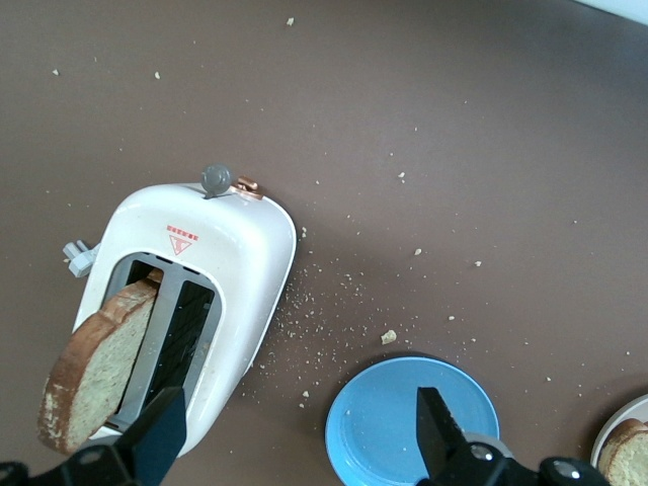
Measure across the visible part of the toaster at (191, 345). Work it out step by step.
Physical size ≈ 20.3 cm
Opposite edges: (173, 184), (202, 436)
Apparent size = √((202 − 173)² + (436 − 184)²) = 254 px
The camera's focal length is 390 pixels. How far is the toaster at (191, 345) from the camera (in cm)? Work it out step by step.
Depth = focal length × physical size / apparent size = 390 × 20.3 / 254 = 31.2 cm
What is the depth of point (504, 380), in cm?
45.7
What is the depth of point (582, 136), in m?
0.41
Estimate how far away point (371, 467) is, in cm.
47.8
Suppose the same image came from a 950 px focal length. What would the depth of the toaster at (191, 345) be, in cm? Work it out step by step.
Depth = focal length × physical size / apparent size = 950 × 20.3 / 254 = 75.9 cm
